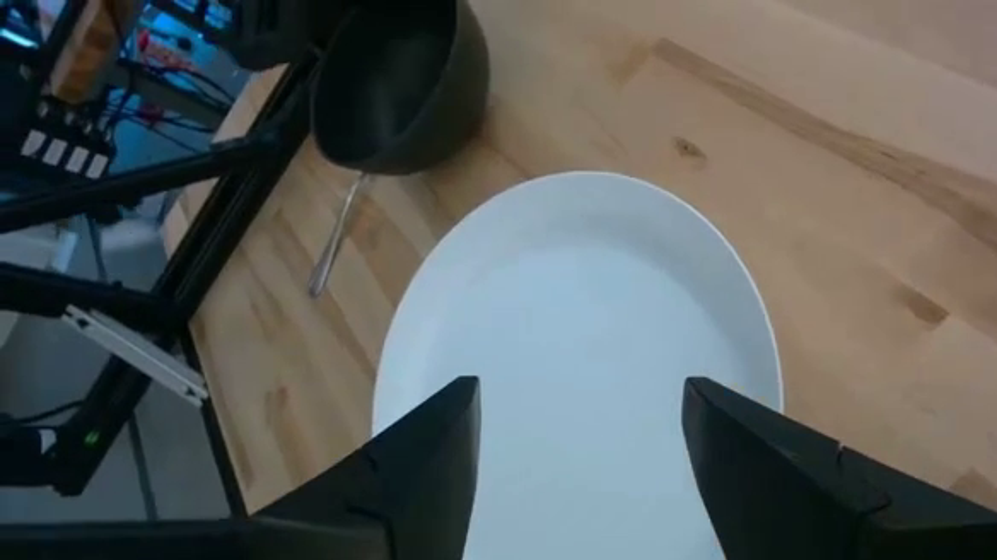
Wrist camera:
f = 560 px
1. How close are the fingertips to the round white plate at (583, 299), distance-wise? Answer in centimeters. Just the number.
22.5
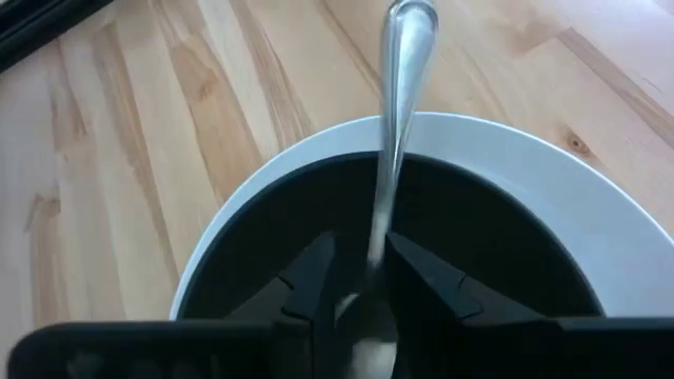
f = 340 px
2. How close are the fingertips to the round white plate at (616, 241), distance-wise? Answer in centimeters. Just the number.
12.4
